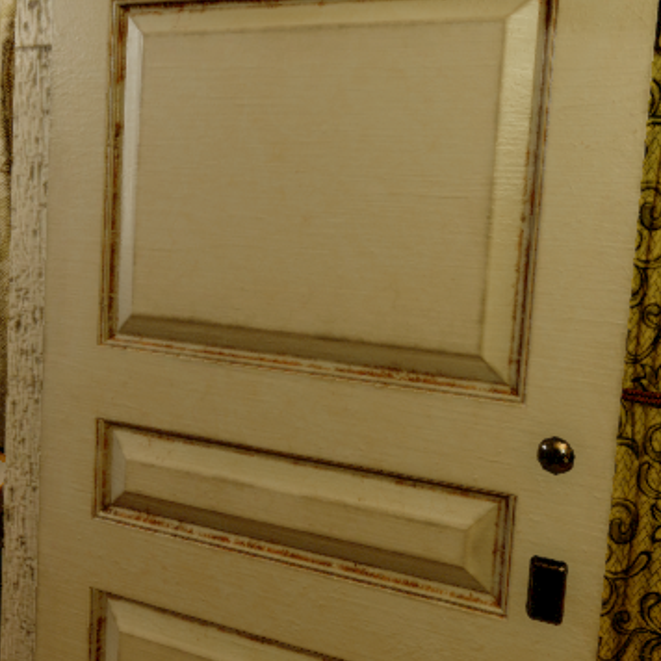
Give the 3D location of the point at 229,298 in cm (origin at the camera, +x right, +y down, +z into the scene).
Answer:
(-19, -7, 112)

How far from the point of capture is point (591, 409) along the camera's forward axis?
0.96 m

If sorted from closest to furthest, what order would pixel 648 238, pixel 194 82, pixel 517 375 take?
pixel 517 375, pixel 194 82, pixel 648 238

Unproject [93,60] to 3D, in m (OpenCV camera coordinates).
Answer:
(-0.47, -0.54, 1.13)

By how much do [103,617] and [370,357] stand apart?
0.84m

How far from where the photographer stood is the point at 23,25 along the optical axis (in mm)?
1206

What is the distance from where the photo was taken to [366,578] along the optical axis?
114 cm

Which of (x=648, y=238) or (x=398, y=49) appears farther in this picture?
(x=648, y=238)

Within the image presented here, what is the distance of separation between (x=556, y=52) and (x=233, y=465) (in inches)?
36.5

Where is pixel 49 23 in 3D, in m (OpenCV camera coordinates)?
(-0.60, -0.65, 1.19)

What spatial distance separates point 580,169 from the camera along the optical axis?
91cm

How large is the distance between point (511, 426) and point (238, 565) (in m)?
0.59

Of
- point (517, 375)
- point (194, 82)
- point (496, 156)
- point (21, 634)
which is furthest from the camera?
point (21, 634)

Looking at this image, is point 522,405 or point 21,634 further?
point 21,634

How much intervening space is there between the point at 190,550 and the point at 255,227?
653 mm

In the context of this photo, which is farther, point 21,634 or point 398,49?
point 21,634

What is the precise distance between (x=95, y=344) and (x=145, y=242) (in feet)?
0.80

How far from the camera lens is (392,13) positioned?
96cm

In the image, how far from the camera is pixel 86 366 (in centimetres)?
125

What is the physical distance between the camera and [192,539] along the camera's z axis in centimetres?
123

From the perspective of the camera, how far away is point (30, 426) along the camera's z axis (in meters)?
1.35

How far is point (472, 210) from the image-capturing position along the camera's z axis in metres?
0.97

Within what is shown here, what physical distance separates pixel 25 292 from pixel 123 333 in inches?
10.8
